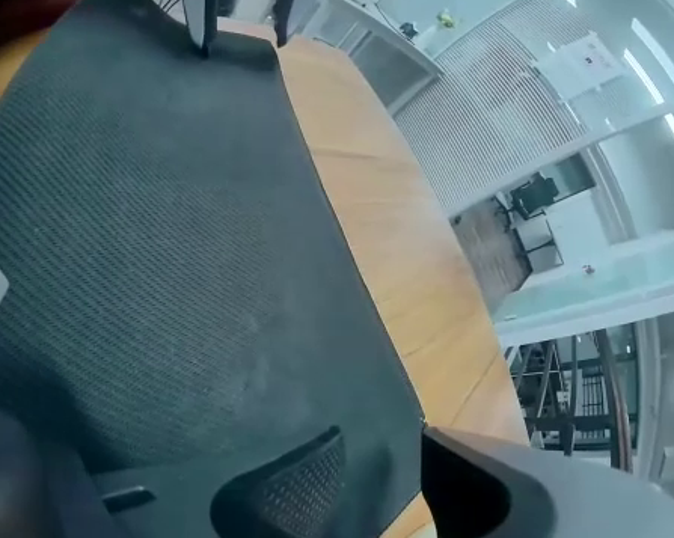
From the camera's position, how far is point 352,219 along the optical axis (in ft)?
0.560

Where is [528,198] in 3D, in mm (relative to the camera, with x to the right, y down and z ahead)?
(2987, -1311, 2909)

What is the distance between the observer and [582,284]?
117.5 centimetres

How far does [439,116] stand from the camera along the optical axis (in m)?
1.473

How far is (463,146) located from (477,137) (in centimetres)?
11.2

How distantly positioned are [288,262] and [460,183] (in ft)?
5.594

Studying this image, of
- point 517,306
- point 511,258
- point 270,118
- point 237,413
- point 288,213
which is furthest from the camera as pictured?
point 511,258

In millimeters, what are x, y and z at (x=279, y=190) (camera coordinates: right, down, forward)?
(-36, -50, 146)

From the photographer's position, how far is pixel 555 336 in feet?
3.320

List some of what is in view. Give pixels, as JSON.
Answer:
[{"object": "mat", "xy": [150, 226]}]

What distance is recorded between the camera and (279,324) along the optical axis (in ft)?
0.364

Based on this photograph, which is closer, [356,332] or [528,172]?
[356,332]

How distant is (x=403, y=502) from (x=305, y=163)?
0.795ft

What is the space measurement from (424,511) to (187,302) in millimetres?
191

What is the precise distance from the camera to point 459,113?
135.8cm

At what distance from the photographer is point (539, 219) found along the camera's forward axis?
3084 mm

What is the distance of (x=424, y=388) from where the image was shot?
0.459ft

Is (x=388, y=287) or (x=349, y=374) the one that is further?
(x=388, y=287)
